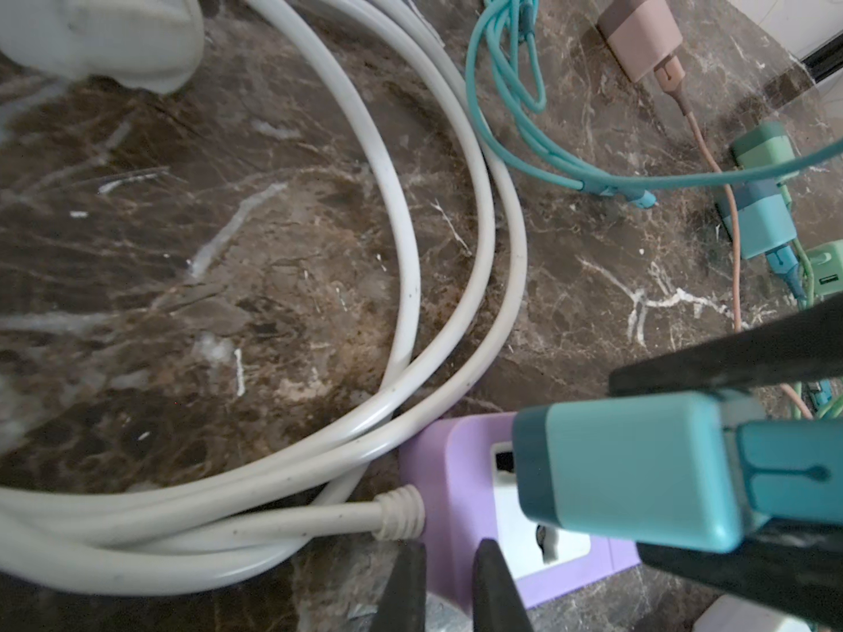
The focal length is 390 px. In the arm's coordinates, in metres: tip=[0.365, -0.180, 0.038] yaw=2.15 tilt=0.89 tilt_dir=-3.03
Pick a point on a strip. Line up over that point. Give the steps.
Strip: at (450, 465)
Where the gripper would land: (443, 567)
Error right in the picture ≈ 0.001 m
Error up in the picture ≈ 0.022 m
Picture right, in the arm's axes = (cos(yaw), sin(yaw)) = (cos(2.15), sin(2.15)) = (-0.547, 0.837)
Picture up, in the arm's axes = (-sin(yaw), cos(yaw)) = (-0.837, -0.547)
Move = error right × picture right + error up × picture up = 0.001 × (-0.547, 0.837) + 0.022 × (-0.837, -0.547) = (-0.019, -0.011) m
New position = tip + move = (0.365, -0.180) + (-0.019, -0.011) = (0.346, -0.191) m
Distance to move = √((-0.019)² + (-0.011)²) = 0.022 m
Already lined up (within 0.02 m)? 0.022 ≥ 0.02, so no
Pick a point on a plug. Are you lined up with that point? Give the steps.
Plug: at (629, 471)
Where the gripper would land: (443, 567)
Error right in the picture ≈ 0.017 m
Error up in the picture ≈ 0.020 m
Picture right, in the arm's axes = (cos(yaw), sin(yaw)) = (cos(2.15), sin(2.15)) = (-0.547, 0.837)
Picture up, in the arm's axes = (-sin(yaw), cos(yaw)) = (-0.837, -0.547)
Move = error right × picture right + error up × picture up = 0.017 × (-0.547, 0.837) + 0.020 × (-0.837, -0.547) = (-0.026, 0.003) m
New position = tip + move = (0.365, -0.180) + (-0.026, 0.003) = (0.339, -0.177) m
Distance to move = √((-0.026)² + 0.003²) = 0.026 m
Lined up (within 0.02 m)? 0.026 ≥ 0.02, so no
